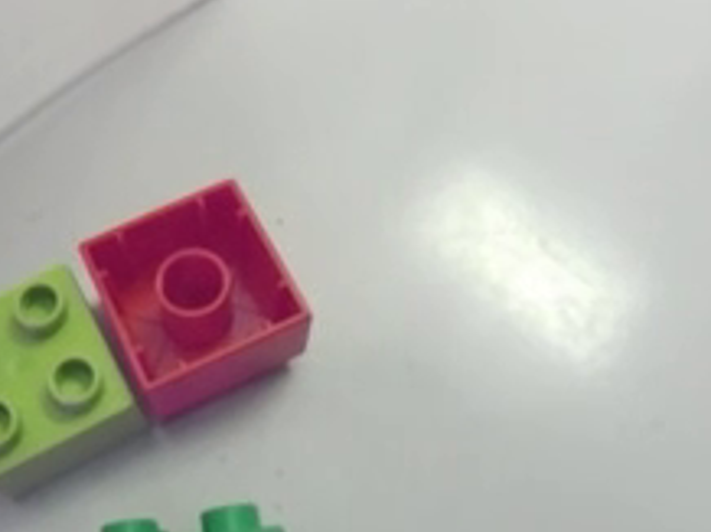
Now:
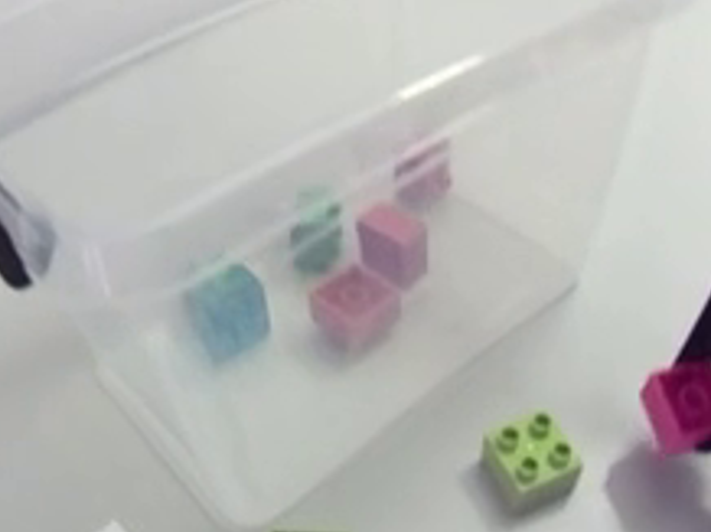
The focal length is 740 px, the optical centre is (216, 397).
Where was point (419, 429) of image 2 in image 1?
out of view
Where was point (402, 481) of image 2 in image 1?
out of view
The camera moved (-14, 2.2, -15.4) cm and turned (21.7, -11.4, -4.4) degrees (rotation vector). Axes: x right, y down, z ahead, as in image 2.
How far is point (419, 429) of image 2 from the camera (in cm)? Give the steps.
In image 1: out of view, so can't triangulate
Depth ≈ 32.1 cm
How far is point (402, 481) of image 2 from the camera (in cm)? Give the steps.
In image 1: out of view, so can't triangulate
Depth ≈ 30.6 cm
